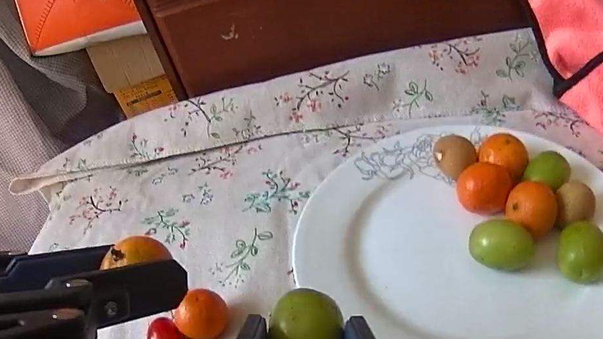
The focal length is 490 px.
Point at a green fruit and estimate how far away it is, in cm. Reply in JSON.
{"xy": [499, 243], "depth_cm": 23.8}
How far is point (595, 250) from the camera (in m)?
0.215
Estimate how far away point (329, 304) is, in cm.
14.1
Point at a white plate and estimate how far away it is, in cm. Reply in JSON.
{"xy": [382, 231], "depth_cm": 29.0}
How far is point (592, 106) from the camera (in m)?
0.319
